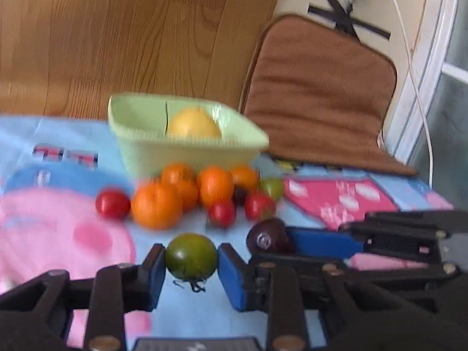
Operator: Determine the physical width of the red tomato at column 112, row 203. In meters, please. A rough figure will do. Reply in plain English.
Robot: The estimated width of the red tomato at column 112, row 203 is 0.03m.
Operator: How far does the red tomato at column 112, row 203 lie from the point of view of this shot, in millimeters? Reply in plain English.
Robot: From the viewpoint of this photo, the red tomato at column 112, row 203 is 241mm away.
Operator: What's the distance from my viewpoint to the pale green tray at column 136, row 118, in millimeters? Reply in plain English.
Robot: Relative to the camera, the pale green tray at column 136, row 118 sits at a depth of 429mm.
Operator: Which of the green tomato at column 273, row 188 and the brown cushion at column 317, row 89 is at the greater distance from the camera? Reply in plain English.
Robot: Seen from the camera, of the green tomato at column 273, row 188 and the brown cushion at column 317, row 89 the further one is the brown cushion.
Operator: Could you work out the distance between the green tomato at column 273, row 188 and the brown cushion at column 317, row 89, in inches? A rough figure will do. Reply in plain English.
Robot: Between the green tomato at column 273, row 188 and the brown cushion at column 317, row 89, the distance is 13in.
